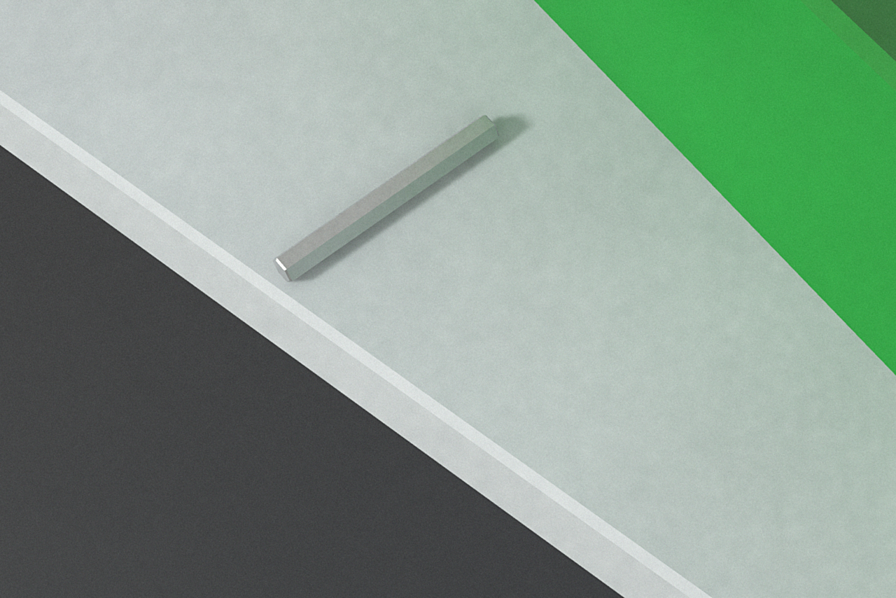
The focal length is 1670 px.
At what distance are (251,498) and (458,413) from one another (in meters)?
0.776

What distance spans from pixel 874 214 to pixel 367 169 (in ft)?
0.368

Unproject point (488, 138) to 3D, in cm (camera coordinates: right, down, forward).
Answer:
(0.9, -3.5, 36.9)

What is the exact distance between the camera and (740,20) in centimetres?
32.0

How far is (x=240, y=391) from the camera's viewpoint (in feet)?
3.725

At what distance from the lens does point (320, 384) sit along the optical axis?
1138 mm

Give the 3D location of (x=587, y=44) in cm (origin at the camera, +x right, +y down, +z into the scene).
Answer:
(3.2, -5.8, 38.1)

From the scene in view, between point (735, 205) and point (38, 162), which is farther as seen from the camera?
point (38, 162)

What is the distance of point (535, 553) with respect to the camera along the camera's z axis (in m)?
1.085

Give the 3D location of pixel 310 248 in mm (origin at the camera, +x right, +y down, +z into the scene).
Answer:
(-29, -11, 355)

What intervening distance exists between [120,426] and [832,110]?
0.871m

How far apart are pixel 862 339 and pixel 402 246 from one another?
9.9cm

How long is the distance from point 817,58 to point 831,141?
1.9 centimetres

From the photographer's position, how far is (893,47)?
382 millimetres

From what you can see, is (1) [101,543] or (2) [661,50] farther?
(1) [101,543]

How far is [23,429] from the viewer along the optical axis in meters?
1.122

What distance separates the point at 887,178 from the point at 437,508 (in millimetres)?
811

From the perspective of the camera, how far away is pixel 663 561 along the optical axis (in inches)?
13.01

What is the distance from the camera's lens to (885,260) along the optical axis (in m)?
0.326

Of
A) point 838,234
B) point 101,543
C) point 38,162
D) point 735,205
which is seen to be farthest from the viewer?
point 101,543

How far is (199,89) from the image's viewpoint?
380 mm

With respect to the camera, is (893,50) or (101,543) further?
(101,543)

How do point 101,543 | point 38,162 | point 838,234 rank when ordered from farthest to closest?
point 101,543
point 38,162
point 838,234
